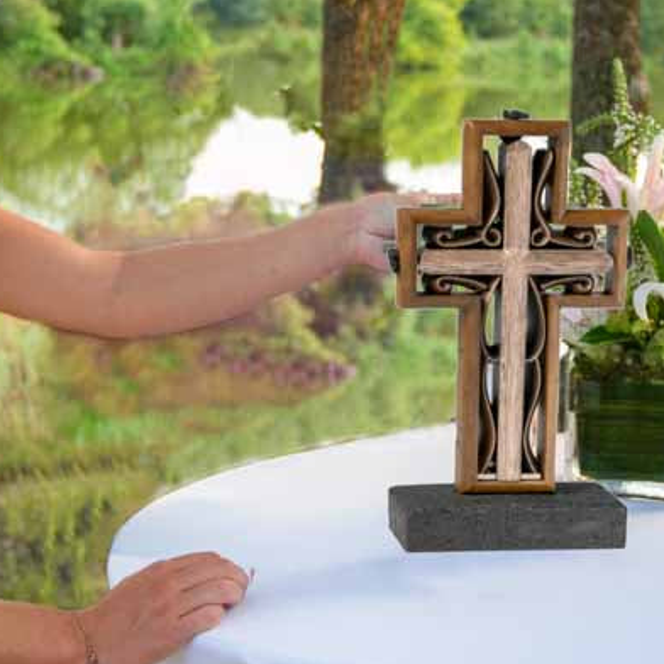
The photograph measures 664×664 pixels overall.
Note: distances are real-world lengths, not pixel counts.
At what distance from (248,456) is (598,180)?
3.69m

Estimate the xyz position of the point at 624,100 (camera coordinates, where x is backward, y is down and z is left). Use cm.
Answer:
(-175, -27, -34)

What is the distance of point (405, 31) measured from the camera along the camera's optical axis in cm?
560

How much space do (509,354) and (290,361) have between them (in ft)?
12.7

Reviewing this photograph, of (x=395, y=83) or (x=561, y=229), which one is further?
(x=395, y=83)

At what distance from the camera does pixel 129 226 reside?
5144 mm

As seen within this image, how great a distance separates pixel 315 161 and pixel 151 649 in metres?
3.91

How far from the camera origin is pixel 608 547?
1.64 metres

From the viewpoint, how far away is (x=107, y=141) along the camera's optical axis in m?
5.26

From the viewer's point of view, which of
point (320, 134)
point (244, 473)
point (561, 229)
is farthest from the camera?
point (320, 134)

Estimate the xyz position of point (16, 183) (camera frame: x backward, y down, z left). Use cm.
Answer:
(-513, -49, 104)

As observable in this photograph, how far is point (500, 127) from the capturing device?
1.60m

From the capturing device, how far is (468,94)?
18.6 ft

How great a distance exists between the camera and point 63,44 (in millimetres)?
5302

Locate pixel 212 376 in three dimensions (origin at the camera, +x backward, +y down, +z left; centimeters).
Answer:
(-547, 16, 42)

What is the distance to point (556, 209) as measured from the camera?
5.37ft

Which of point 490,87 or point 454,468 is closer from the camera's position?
point 454,468

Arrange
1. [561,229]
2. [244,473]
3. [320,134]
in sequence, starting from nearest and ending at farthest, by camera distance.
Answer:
[561,229], [244,473], [320,134]

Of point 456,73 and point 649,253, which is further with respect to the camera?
point 456,73

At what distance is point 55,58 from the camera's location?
530cm

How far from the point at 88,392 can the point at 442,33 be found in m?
1.83

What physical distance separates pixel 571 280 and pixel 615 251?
60 millimetres

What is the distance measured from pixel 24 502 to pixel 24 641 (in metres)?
3.70
